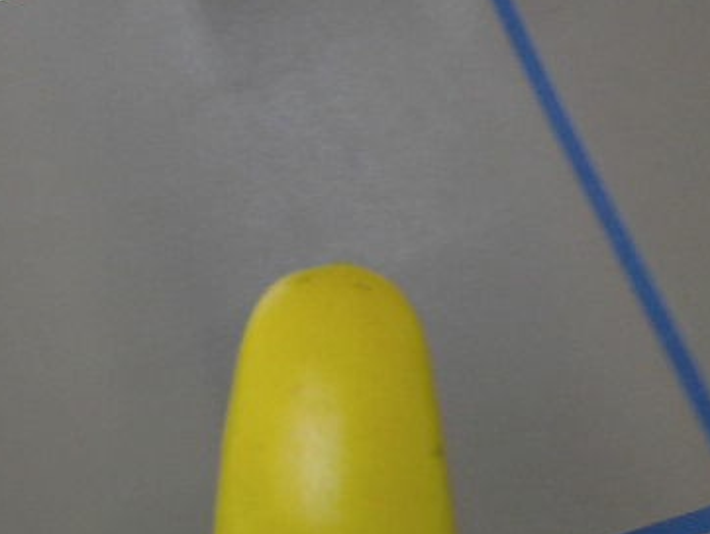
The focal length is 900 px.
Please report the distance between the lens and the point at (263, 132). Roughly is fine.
That's 19 in.
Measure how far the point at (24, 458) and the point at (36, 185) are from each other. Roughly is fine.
Estimated: 6 in.
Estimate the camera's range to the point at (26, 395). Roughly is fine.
Maybe 18 in.
